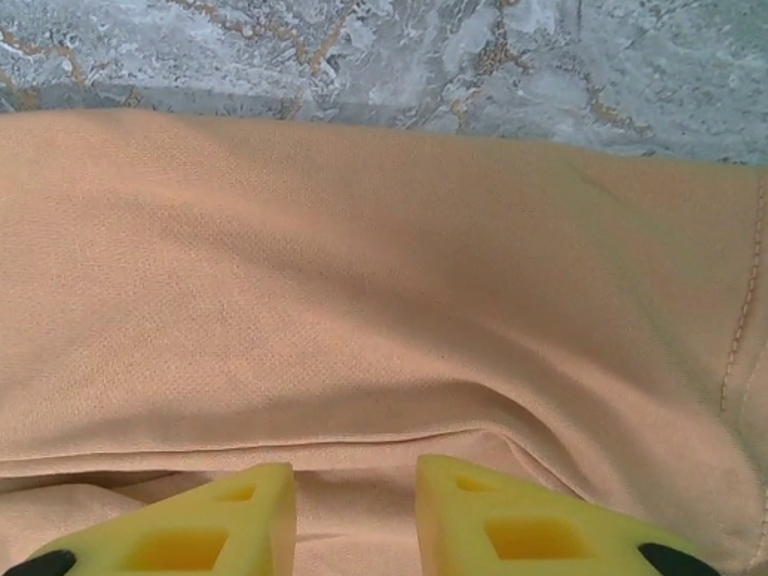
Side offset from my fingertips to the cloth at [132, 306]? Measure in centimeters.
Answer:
5.5 centimeters left, more or less.
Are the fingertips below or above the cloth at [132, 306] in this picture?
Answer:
The fingertips appear below the cloth at [132, 306] in the picture.
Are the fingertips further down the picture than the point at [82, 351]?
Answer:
Yes.
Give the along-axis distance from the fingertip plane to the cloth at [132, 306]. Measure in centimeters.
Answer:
Still 5.9 centimeters.
